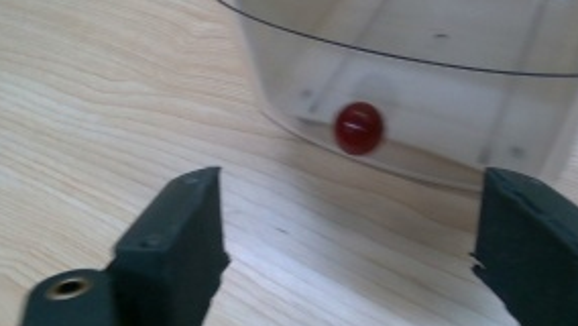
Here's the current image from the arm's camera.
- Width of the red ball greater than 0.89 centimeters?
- yes
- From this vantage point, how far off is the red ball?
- about 17.8 centimeters
